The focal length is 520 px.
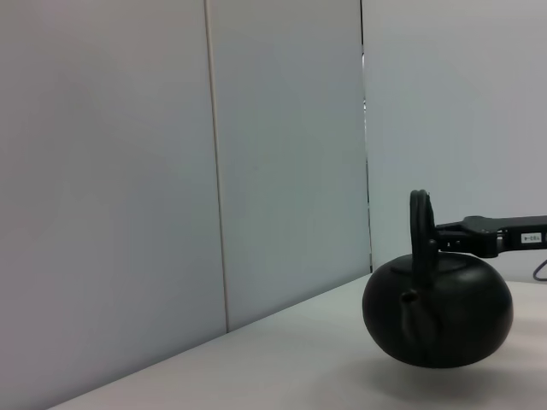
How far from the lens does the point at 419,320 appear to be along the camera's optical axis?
1.343ft

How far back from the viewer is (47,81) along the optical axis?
0.48 metres

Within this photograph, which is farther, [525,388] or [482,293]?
[525,388]

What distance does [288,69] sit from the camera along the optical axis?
764 mm

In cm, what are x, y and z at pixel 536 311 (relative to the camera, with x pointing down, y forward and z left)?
(13.4, 67.4, -34.4)

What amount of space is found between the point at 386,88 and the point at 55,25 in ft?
1.94

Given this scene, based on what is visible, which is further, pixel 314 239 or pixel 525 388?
pixel 314 239

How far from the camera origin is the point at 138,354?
56.9 cm

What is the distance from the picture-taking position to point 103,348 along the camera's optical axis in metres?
0.54

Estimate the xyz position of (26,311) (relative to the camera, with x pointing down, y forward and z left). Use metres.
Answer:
(0.094, 0.473, 0.217)

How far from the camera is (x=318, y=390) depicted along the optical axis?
48.6 cm

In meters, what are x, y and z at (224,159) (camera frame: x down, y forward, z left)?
(-0.061, 0.663, 0.055)

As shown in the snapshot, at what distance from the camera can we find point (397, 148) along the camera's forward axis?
36.26 inches

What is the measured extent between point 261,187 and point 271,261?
0.357 ft

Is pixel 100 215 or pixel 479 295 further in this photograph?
pixel 100 215

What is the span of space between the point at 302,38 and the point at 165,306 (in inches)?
17.65

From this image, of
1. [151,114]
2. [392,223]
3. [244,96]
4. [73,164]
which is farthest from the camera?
[392,223]

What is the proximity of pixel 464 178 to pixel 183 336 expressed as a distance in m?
0.53

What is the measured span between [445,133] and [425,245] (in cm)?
51.1

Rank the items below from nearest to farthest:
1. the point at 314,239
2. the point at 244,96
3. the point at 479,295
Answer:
the point at 479,295 → the point at 244,96 → the point at 314,239

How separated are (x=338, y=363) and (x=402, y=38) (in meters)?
0.59

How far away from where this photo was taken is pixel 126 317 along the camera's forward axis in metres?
0.56

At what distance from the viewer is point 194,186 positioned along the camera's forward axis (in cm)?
62.4
